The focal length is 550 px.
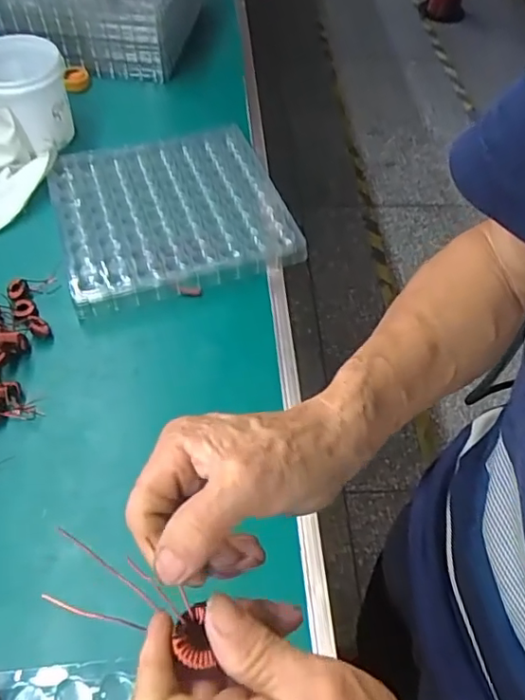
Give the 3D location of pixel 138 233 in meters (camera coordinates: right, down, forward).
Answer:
(-0.158, -0.148, 0.708)

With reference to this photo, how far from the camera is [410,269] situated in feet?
5.776

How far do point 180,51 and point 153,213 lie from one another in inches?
18.25

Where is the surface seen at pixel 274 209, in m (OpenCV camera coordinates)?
(0.016, -0.189, 0.745)

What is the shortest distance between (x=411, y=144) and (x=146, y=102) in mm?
1386

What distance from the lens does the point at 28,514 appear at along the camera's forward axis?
0.511 m

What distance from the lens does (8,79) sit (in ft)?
2.450

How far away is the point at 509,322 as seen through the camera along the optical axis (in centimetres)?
38.4

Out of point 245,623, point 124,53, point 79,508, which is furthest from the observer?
point 124,53

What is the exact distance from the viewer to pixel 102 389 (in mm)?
595

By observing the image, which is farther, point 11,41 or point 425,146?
point 425,146

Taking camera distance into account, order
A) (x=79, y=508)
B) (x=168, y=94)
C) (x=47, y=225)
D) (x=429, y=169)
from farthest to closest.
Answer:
(x=429, y=169)
(x=168, y=94)
(x=47, y=225)
(x=79, y=508)

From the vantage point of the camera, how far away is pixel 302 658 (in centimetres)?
21.8

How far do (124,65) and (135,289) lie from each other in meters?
0.488

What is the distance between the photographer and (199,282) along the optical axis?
26.06 inches

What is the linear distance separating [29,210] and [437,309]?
1.932ft

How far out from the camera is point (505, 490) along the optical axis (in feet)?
1.017

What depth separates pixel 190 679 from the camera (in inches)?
8.99

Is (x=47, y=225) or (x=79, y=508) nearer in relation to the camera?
(x=79, y=508)

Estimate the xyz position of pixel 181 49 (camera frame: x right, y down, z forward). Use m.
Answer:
(-0.150, -0.555, 1.026)

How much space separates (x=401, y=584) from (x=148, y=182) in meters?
0.602

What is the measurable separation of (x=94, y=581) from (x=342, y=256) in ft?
4.386
